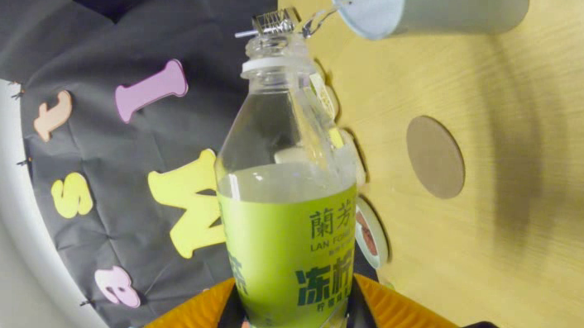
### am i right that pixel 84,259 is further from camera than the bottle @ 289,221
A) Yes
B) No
A

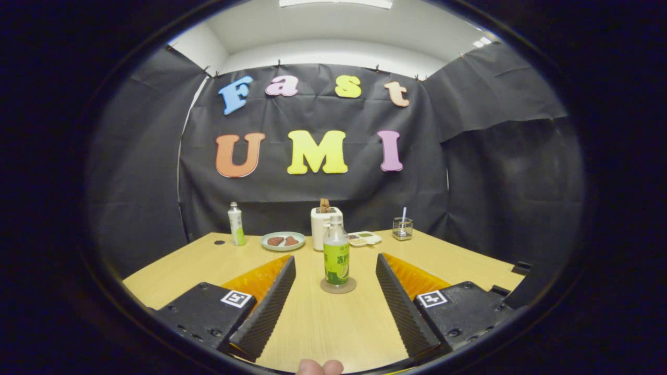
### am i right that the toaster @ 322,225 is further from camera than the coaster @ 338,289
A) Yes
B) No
A

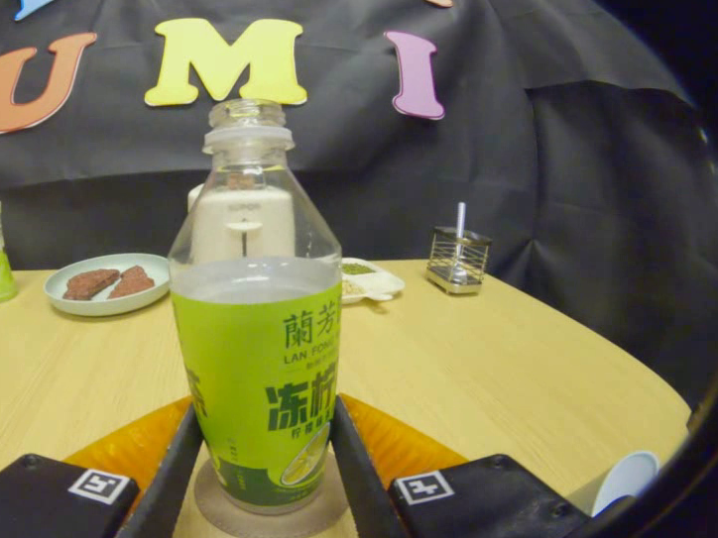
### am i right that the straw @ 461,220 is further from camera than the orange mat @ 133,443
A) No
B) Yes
B

